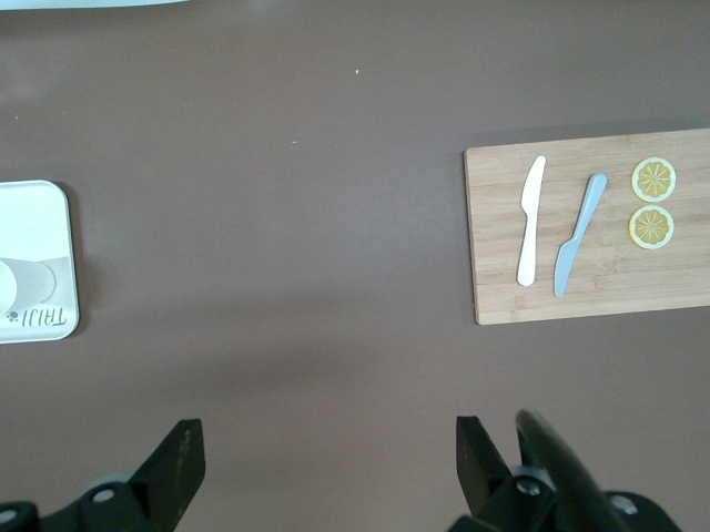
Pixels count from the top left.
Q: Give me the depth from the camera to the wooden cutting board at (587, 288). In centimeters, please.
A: 57.6 centimeters.
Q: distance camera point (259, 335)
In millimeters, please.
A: 595 millimeters.
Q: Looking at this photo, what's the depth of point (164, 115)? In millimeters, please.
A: 582 millimeters.
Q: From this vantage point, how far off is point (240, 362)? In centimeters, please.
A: 59.7 centimeters.
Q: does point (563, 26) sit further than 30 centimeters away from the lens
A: Yes.
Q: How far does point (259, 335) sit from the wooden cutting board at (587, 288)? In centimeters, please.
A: 45.2 centimeters.
